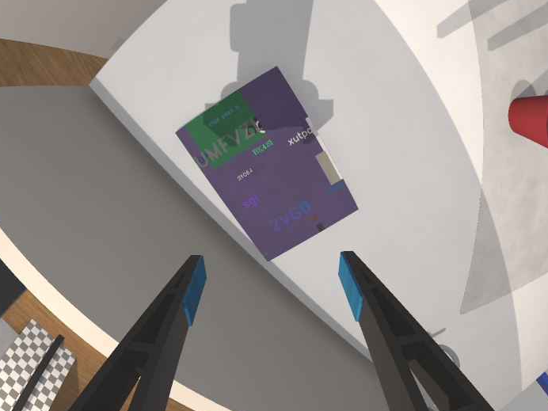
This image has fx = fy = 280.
the cup @ <534, 119> z distance from camera	23.1 cm
viewer distance to the spot at <44, 357>	119.2 cm
the cup @ <534, 119> distance from the spot at <546, 37>	19.2 cm
lens-to-book @ <268, 165> distance	28.0 cm
line length the book @ <268, 165> to the spot at <77, 89>	23.1 cm
dist the spot at <471, 348> to the spot at <452, 206>	37.6 cm
the spot at <77, 89> camera depth	24.0 cm
the spot at <313, 374> camera range	26.2 cm
